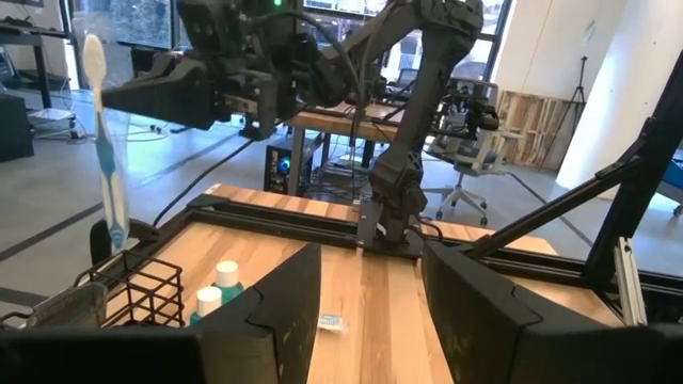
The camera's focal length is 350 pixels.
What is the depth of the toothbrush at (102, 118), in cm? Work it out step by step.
Actual span ≈ 17.9 cm
Endpoints: (91, 34), (121, 249)
Span in the image = sqrt((121 - 91)^2 + (249 - 34)^2) = 217 px
Distance = focal length * actual span / span in the image = 350 * 17.9 / 217 = 28.9 cm
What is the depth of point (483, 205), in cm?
326.3
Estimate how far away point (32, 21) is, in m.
3.36
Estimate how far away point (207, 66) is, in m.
0.30
